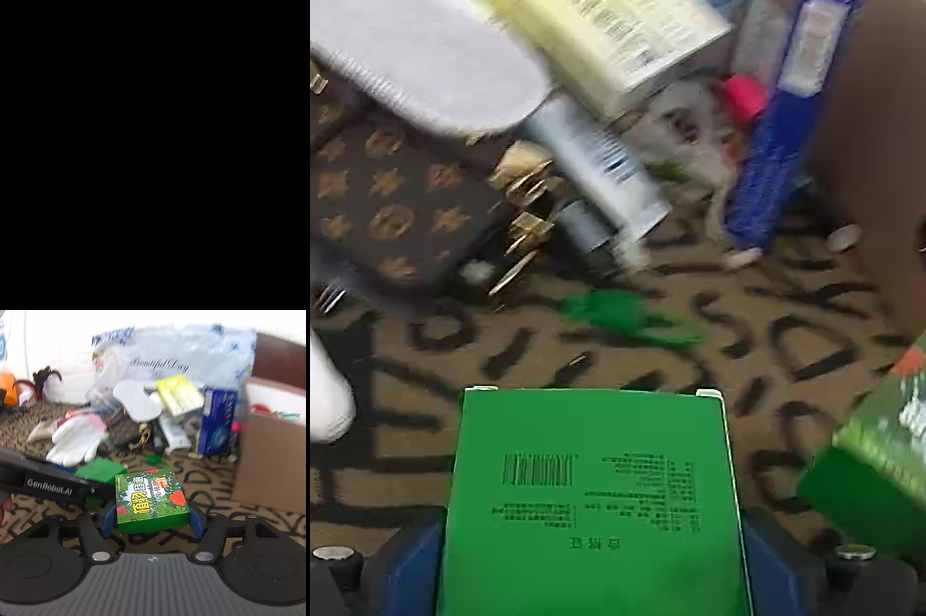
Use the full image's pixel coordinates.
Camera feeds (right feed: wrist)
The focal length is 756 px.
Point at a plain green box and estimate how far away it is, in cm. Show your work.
Pixel: (595, 545)
Edge pixels: (444, 527), (742, 534)
Span in pixels = √((742 - 444)² + (534 - 527)²) = 298 px
Actual span ≈ 5.6 cm
Distance from the camera = focal length × actual span / span in pixels = 756 × 5.6 / 298 = 14.2 cm
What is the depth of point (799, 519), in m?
0.203
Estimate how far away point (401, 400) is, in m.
0.207
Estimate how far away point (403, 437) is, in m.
0.198
